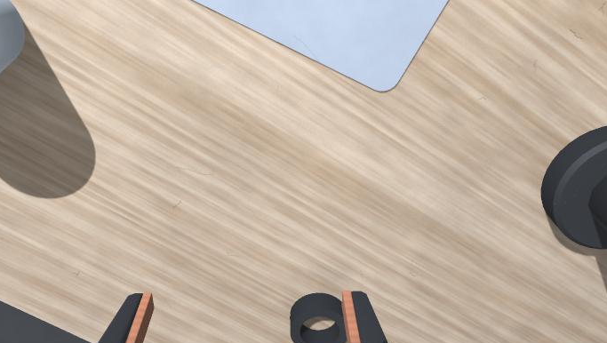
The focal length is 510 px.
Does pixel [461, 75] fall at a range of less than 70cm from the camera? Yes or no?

Yes.

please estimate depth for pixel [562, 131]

It's 36.0cm away.

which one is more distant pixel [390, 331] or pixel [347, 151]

I'd go with pixel [390, 331].

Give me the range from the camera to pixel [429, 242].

Looks like 39.8cm.

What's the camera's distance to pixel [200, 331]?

About 43.4cm from the camera.

